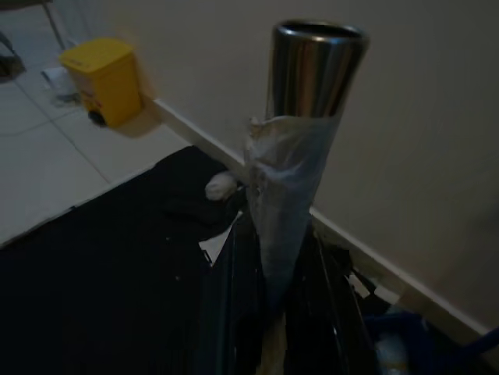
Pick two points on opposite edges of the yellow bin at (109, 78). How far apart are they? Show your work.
Actual span ≈ 20.0 cm
Endpoints: (81, 94), (134, 65)
Apparent span = √((134 - 81)² + (94 - 65)²) = 60 px
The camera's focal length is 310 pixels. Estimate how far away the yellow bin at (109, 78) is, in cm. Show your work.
Depth = focal length × actual span / apparent span = 310 × 20.0 / 60 = 103.3 cm
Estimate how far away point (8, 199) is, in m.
0.860
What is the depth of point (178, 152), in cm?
100.8
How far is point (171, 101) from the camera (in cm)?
101.9
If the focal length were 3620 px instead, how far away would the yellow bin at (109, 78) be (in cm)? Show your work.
Depth = focal length × actual span / apparent span = 3620 × 20.0 / 60 = 1206.7 cm
